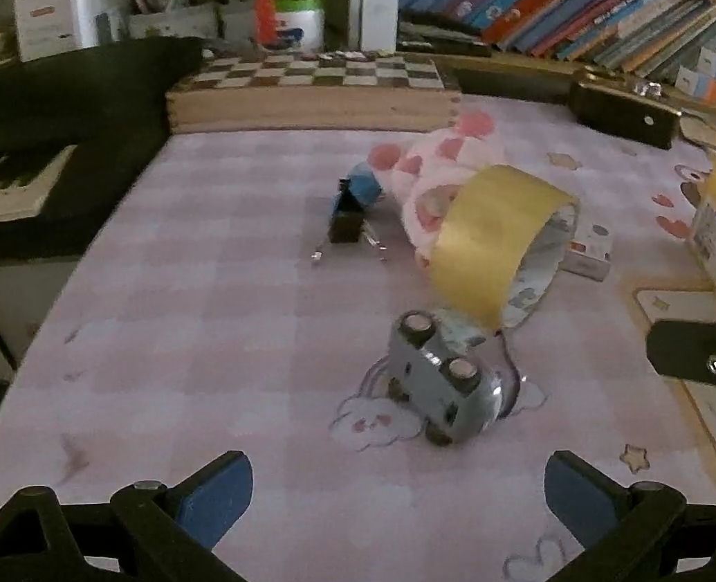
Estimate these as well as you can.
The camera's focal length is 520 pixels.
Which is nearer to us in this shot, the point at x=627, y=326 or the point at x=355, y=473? point at x=355, y=473
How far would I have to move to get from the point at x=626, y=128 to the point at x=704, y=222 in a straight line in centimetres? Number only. 23.9
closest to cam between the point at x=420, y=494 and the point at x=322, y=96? point at x=420, y=494
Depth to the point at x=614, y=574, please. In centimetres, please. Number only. 5.9
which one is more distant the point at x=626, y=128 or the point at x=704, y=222 point at x=626, y=128
